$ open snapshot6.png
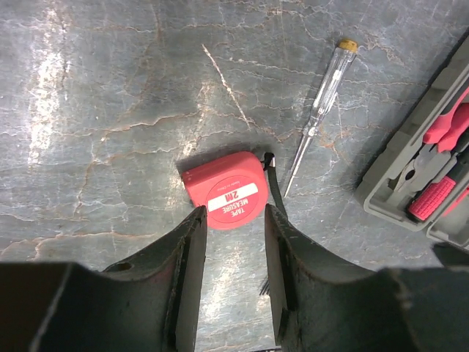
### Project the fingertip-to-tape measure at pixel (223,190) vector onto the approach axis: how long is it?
4.8cm

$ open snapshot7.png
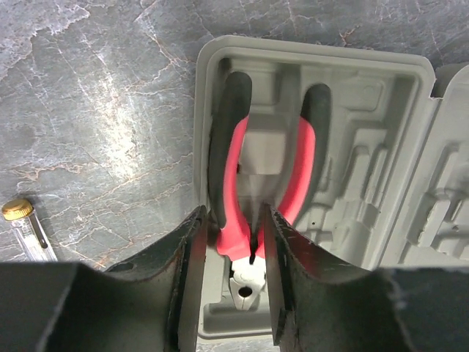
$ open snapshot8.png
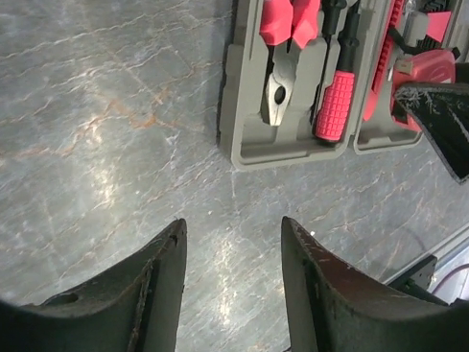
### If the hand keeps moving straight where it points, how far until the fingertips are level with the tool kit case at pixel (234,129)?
9.5cm

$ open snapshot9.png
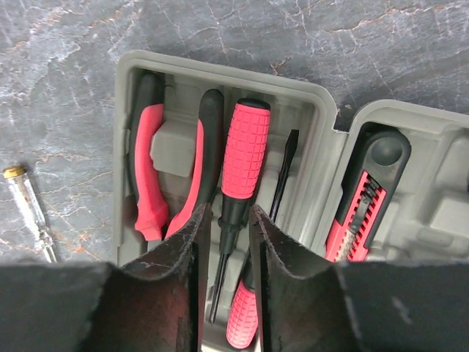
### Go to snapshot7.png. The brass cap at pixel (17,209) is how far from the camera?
15.5cm

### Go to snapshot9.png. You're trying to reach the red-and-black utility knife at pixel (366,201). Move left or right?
right

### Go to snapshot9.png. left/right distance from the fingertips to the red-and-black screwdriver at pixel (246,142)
right by 0.9cm

